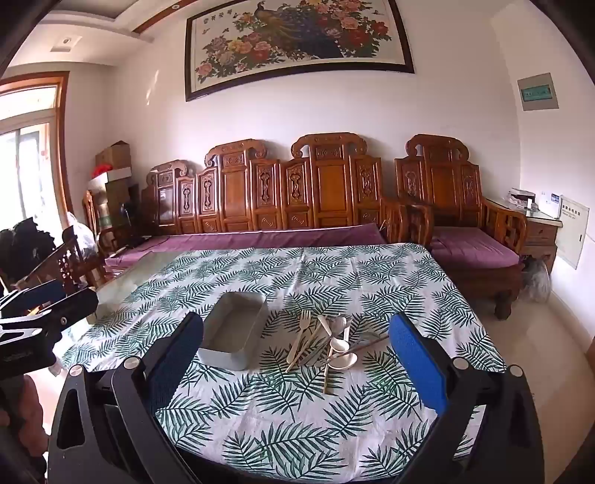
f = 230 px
1. Looking at this photo, is pixel (171, 126) or pixel (329, 328) farther from where the picture was taken? Tell me briefly.
Pixel (171, 126) is the more distant one.
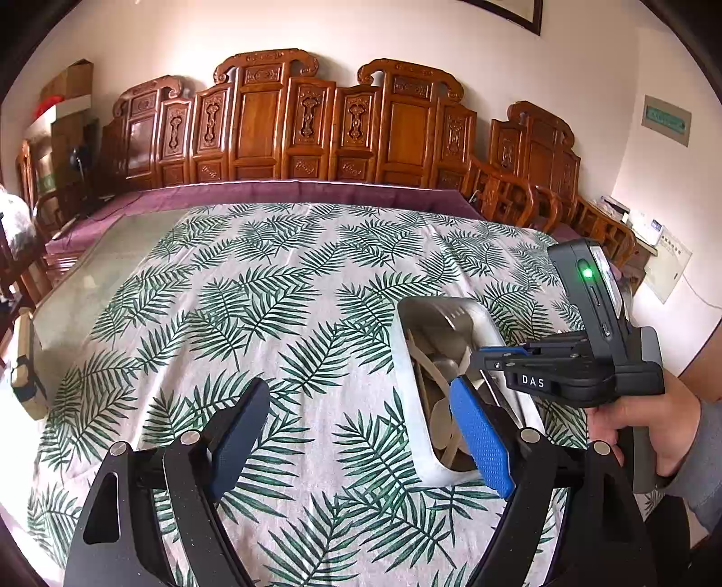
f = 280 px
2. Looking at this photo, is pixel (312, 169) or pixel (266, 511) farther from where the picture was taken? Tell me briefly.
Pixel (312, 169) is the more distant one.
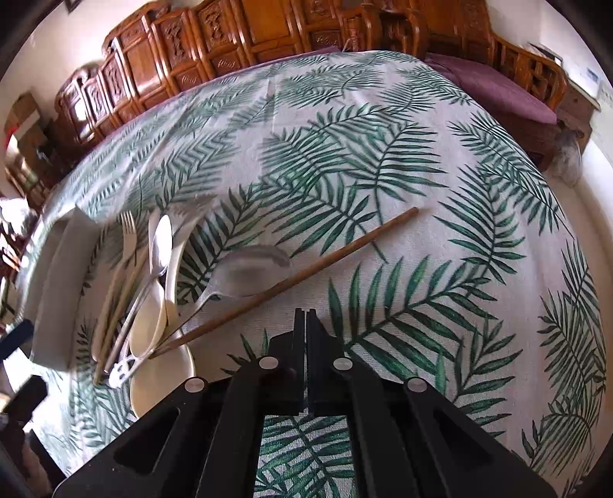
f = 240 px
3. Looking at this photo, is pixel (340, 290) or pixel (282, 90) farther from where the picture was taken? Tell me briefly.
Pixel (282, 90) is the more distant one.
